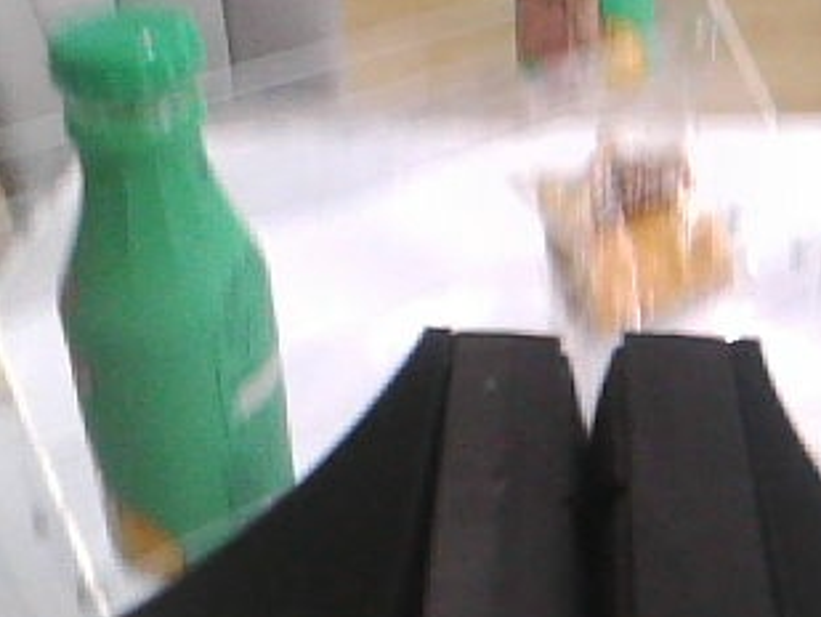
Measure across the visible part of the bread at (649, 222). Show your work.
Actual size ≈ 7.3 cm
Edges: (550, 261), (704, 201)
Size in pixels = √((704 - 550)² + (261 - 201)²) = 165 px
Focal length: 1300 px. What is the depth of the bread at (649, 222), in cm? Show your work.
Distance from the camera = focal length × actual size / size in pixels = 1300 × 7.3 / 165 = 57.5 cm
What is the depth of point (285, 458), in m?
0.458
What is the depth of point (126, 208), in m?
0.393
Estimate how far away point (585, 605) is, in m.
0.083
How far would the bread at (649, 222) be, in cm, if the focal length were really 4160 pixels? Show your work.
Distance from the camera = focal length × actual size / size in pixels = 4160 × 7.3 / 165 = 184.0 cm
